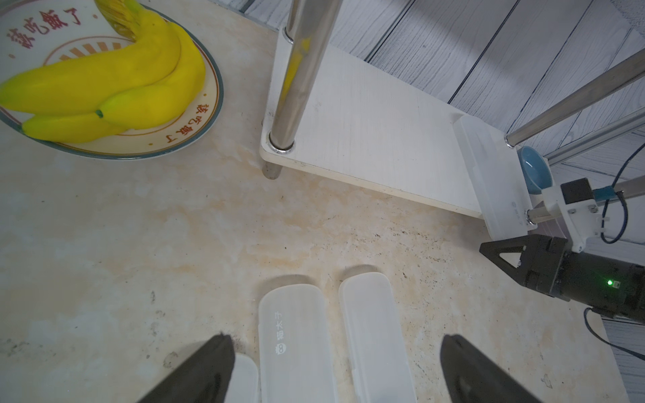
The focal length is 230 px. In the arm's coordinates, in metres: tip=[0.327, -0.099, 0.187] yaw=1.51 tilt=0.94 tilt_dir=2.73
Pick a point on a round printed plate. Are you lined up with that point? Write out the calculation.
Round printed plate: at (77, 26)
Where the gripper would land if lowered straight down: (263, 324)
Offset right in the image ≈ -0.227 m
Offset up in the image ≈ 0.279 m
Image right, in the arm's axes = (cos(yaw), sin(yaw)) = (cos(1.51), sin(1.51)) = (0.061, 0.998)
Image up, in the arm's axes = (-sin(yaw), cos(yaw)) = (-0.998, 0.061)
Move = offset right * image right + offset up * image up = -0.227 * (0.061, 0.998) + 0.279 * (-0.998, 0.061) = (-0.292, -0.210) m
Target = tip + move = (0.327, -0.099) + (-0.292, -0.210) = (0.035, -0.309) m
Distance to move = sqrt((-0.292)^2 + (-0.210)^2) = 0.360 m
Lined up (within 0.02 m)? 0.360 >= 0.02, so no
